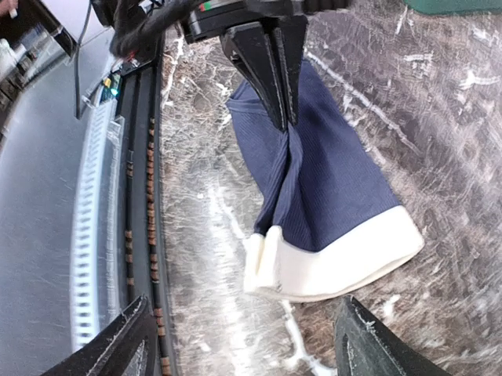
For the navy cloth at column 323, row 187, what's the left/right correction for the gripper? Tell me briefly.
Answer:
Should be 6.2 centimeters to the right.
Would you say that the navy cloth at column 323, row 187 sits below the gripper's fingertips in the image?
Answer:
No.
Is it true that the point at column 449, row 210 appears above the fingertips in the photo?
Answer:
Yes.
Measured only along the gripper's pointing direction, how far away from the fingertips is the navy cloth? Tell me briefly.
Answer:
Still 12.4 centimeters.
